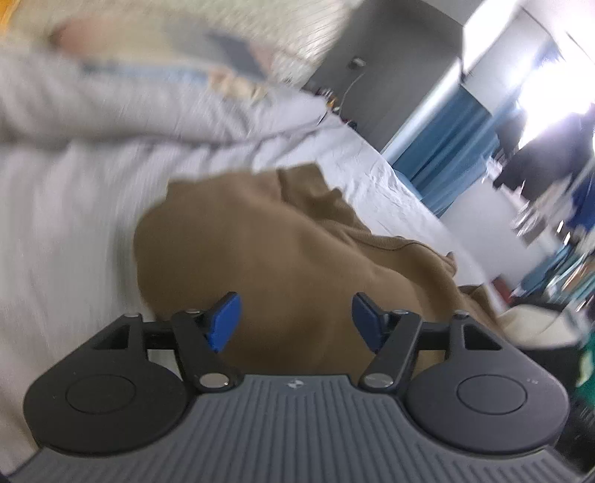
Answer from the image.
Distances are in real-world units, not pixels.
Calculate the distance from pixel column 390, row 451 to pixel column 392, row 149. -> Roughly 1.923 m.
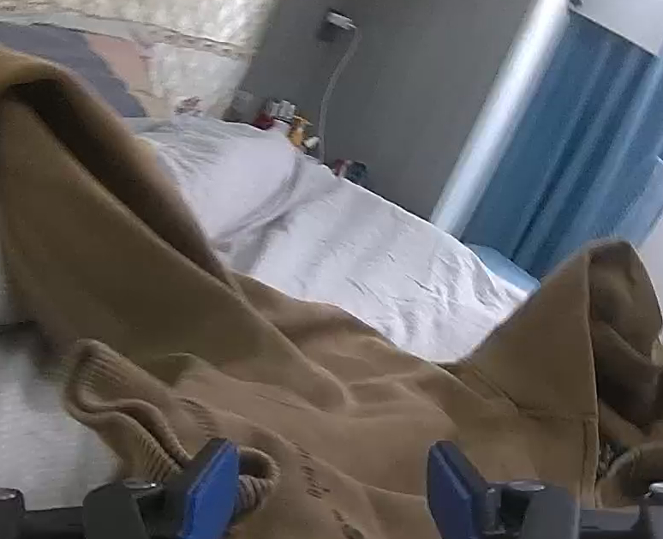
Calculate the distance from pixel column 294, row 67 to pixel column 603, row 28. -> Roughly 1.303 m.
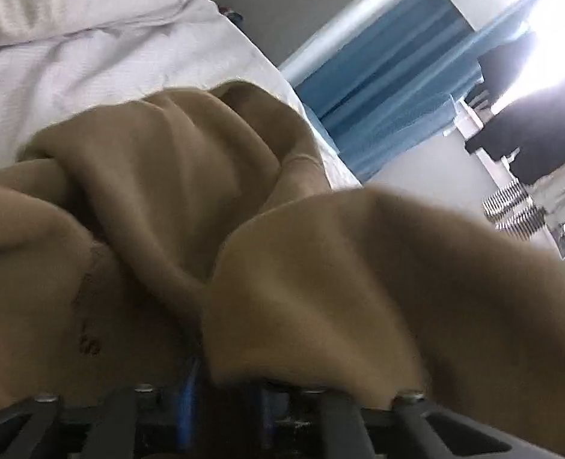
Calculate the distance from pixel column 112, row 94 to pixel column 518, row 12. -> Roughly 2.182 m.
